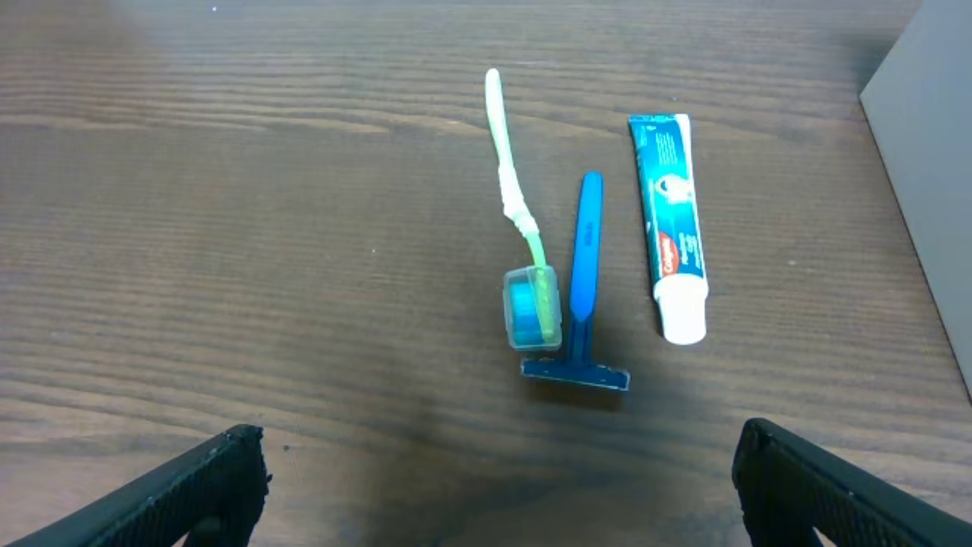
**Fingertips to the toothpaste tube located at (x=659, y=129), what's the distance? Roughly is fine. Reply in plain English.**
The gap from the gripper tips to the toothpaste tube is around 8 inches.

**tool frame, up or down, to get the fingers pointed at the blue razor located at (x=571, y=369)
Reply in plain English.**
In the gripper's frame, the vertical direction toward the blue razor located at (x=571, y=369) is down.

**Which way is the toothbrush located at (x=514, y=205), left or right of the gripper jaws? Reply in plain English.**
To grasp the toothbrush located at (x=514, y=205), the jaws have to slide right.

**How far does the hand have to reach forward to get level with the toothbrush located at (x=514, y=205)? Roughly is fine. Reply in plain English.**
The approach-axis offset between the TCP and the toothbrush located at (x=514, y=205) is 7 inches.

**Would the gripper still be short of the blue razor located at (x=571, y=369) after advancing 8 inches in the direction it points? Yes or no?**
no

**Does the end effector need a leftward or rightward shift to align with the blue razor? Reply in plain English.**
With the gripper as reference, the blue razor sits to the right.

